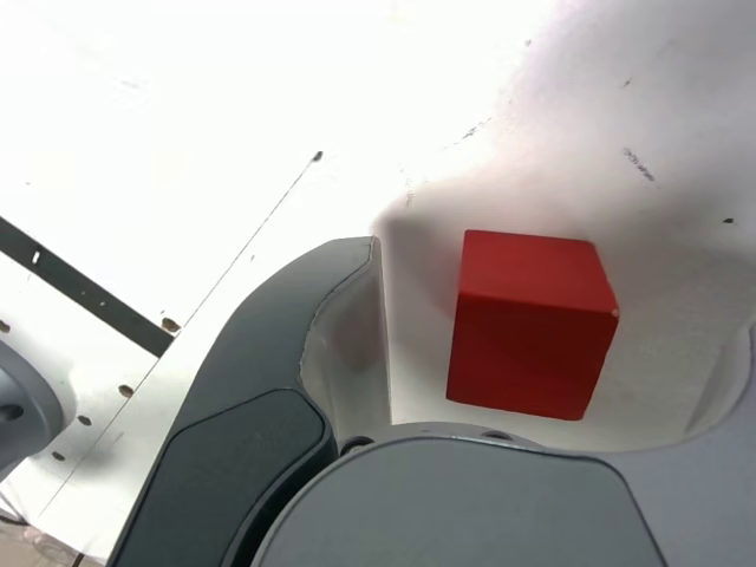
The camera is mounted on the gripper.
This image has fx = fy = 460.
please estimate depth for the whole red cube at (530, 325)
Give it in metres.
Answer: 0.119 m.
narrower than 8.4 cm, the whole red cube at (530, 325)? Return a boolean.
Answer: True
